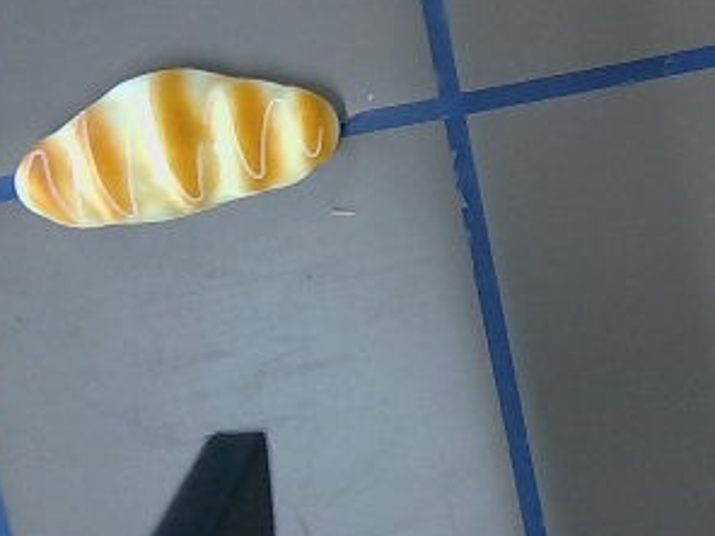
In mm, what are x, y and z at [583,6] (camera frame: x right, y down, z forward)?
(100, -117, 488)

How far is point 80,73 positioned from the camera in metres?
0.513

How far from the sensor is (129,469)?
0.547m

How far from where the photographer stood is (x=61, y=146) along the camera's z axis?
49.4 cm

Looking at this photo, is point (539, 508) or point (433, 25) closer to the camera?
point (433, 25)

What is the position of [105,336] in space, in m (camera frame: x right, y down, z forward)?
(-0.112, 0.030, 0.536)

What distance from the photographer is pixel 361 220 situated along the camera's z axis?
51.6cm

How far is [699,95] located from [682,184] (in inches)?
1.63

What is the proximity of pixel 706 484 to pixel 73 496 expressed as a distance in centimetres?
29.3

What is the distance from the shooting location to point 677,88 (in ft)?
1.613

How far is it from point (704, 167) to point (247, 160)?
0.666 ft

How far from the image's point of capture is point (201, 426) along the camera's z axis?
54.1 centimetres

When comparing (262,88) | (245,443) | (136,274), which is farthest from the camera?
(136,274)

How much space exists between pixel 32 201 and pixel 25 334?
0.230ft

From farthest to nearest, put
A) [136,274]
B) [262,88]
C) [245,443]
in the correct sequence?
1. [136,274]
2. [262,88]
3. [245,443]

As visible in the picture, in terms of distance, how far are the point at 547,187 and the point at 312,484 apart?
0.575ft

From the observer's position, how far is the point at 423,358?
526 millimetres

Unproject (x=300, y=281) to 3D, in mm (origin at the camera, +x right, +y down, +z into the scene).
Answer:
(-25, 6, 523)

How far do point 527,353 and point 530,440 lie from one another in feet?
0.137

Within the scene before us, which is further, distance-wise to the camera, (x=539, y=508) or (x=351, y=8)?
(x=539, y=508)

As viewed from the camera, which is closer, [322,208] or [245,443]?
[245,443]

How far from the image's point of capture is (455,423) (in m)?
0.531

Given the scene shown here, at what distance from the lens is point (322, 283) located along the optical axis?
1.715 feet
